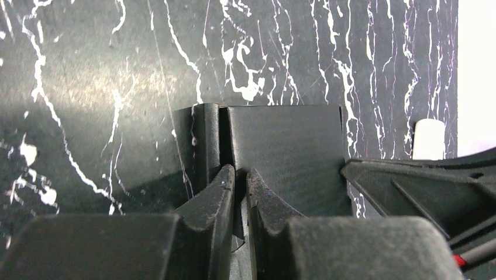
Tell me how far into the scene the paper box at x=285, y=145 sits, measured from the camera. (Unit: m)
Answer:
0.172 meters.
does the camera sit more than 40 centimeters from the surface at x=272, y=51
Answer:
No.
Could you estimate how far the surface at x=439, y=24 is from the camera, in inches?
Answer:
Depth: 16.4 inches.
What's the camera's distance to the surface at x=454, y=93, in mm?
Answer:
Somewhere near 493 millimeters.
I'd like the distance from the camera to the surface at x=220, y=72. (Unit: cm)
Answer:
It's roughly 17.2 centimeters from the lens.
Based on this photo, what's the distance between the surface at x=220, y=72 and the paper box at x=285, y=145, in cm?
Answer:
approx 6.7 centimeters
